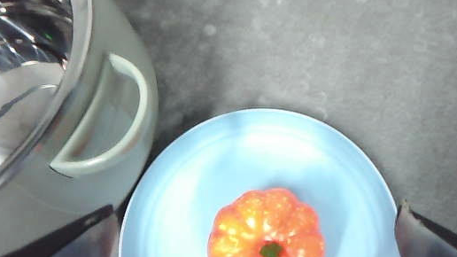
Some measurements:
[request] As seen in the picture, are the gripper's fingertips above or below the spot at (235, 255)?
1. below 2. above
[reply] 2. above
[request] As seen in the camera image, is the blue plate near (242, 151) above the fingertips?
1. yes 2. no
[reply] 1. yes
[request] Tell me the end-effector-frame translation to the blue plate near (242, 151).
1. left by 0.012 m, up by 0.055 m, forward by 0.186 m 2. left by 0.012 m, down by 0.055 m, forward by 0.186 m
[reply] 2. left by 0.012 m, down by 0.055 m, forward by 0.186 m
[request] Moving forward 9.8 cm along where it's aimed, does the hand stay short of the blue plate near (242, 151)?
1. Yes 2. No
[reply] 1. Yes
